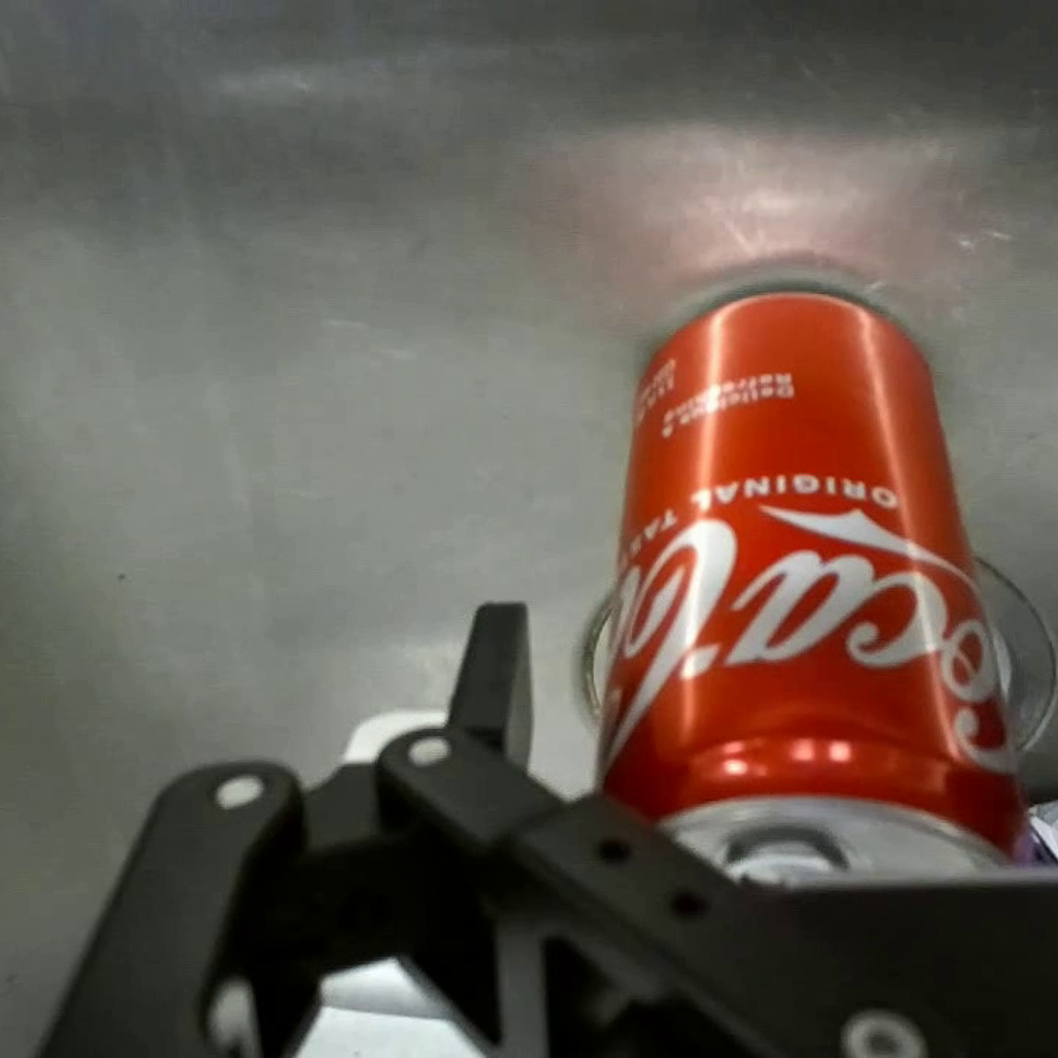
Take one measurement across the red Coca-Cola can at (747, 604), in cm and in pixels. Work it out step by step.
Physical size ≈ 5.3 cm
Opposite edges: (611, 628), (972, 565)
Apparent size = sqrt((972 - 611)^2 + (628 - 565)^2) = 366 px
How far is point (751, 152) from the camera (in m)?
0.174
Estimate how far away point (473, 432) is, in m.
0.217
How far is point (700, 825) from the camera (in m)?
0.123
